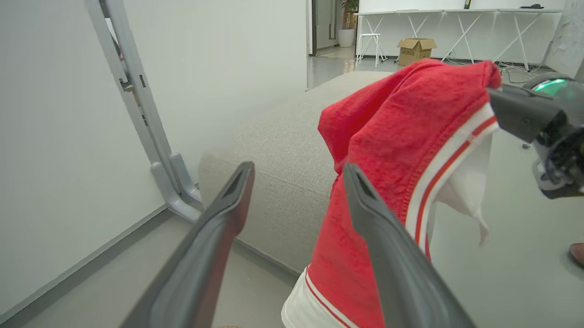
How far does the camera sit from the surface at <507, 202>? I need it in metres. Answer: Approximately 0.802 m.
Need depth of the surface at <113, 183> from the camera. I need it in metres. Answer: That's 0.621 m.
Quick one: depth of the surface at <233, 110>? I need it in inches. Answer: I'd estimate 37.2 in.
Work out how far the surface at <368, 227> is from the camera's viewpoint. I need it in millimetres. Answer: Roughly 73 mm.
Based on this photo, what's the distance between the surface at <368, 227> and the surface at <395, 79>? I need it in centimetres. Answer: I get 12.6 cm.
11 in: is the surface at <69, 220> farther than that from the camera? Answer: yes
